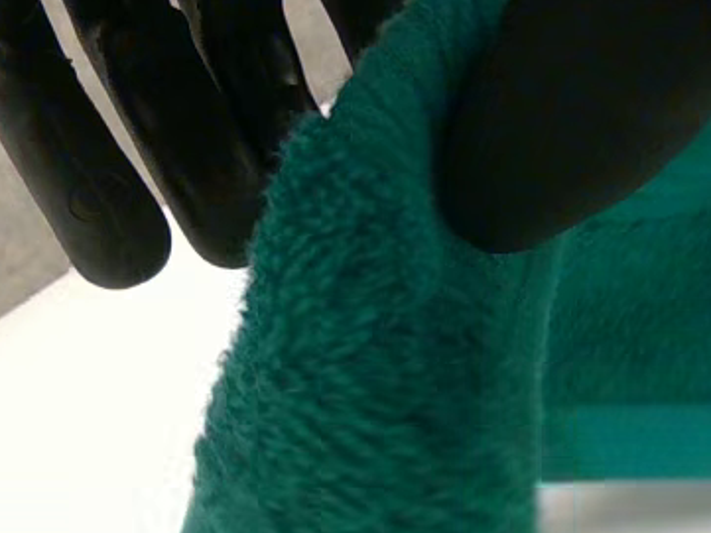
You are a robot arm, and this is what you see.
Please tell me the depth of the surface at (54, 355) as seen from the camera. Maybe 0.569m.
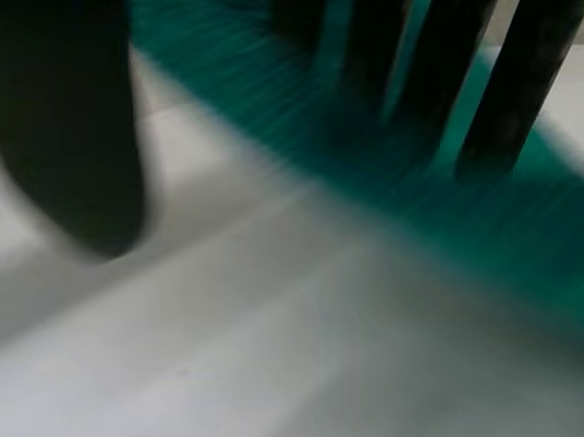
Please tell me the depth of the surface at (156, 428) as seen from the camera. Maybe 0.242m.
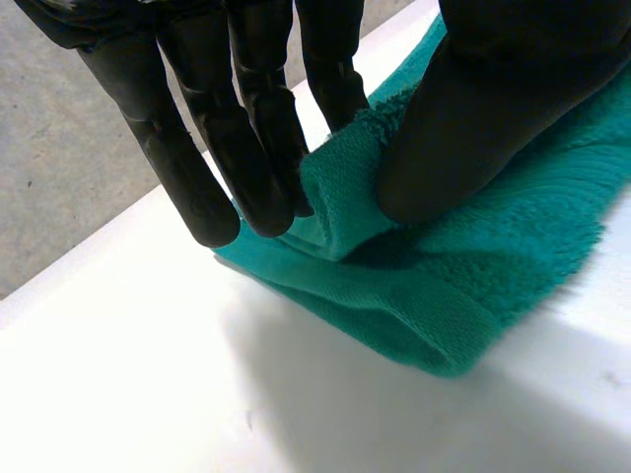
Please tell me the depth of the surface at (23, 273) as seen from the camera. Maybe 0.528m.
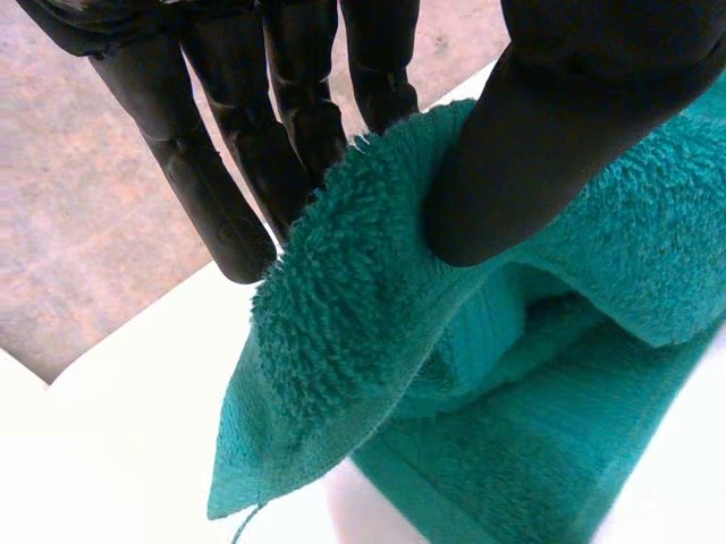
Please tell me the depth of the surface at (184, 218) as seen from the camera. Maybe 0.639m.
